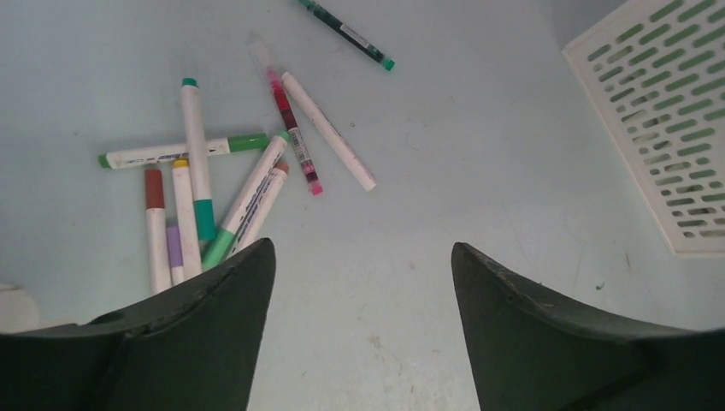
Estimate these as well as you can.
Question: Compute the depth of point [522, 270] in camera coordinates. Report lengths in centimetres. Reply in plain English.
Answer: Point [522, 270] is at a depth of 35.1 centimetres.

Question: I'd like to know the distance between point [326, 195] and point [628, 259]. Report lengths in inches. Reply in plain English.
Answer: The segment joining point [326, 195] and point [628, 259] has a length of 12.8 inches.

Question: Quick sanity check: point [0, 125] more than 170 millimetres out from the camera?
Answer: yep

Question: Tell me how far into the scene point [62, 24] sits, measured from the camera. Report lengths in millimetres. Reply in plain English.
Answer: Along the camera's viewing axis, point [62, 24] is 282 millimetres out.

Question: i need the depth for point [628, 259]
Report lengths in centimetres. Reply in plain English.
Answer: The camera is separated from point [628, 259] by 38.2 centimetres.

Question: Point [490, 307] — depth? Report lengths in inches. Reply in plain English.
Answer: In this image, the depth of point [490, 307] is roughly 4.1 inches.

